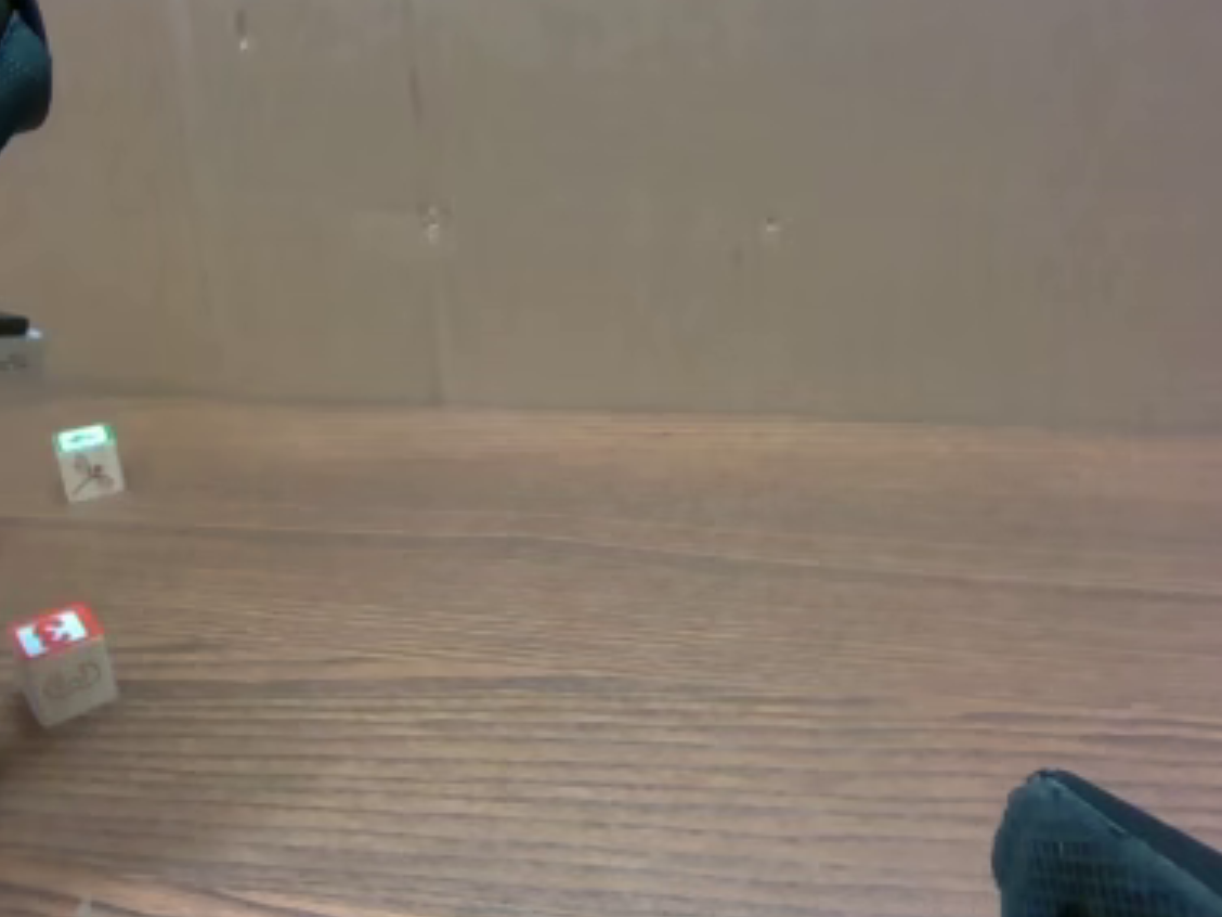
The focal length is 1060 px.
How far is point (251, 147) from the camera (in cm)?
61.6
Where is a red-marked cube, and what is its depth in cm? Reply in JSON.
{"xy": [63, 655], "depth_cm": 39.3}
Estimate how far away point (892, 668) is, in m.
0.405
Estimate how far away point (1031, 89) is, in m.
0.514
